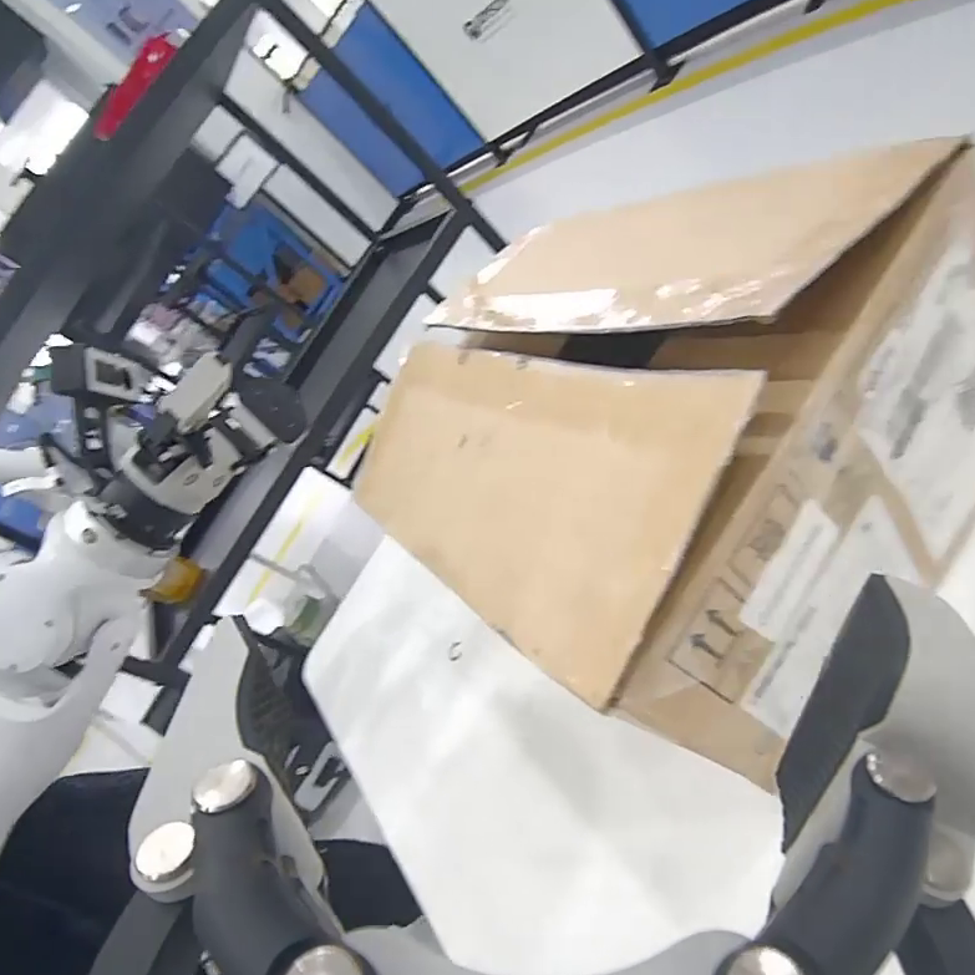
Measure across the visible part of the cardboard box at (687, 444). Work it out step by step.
Real size ~ 24.2 cm
Opposite edges: (520, 650), (937, 139)
Apparent size = sqrt((937 - 520)**2 + (650 - 139)**2) = 660 px
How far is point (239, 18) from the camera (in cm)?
61.7
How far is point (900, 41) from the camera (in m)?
1.645
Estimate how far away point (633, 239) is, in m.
0.301
